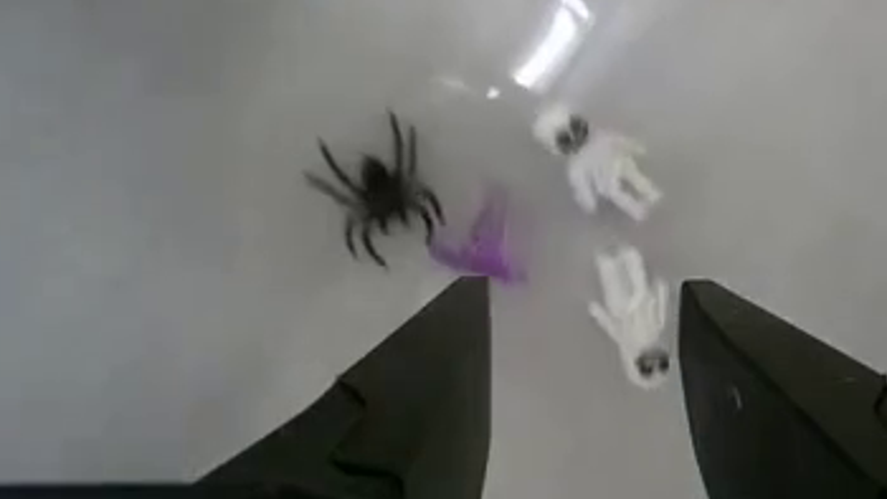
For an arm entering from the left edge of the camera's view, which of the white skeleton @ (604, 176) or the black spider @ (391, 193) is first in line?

the black spider

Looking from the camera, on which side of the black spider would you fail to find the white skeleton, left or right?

left

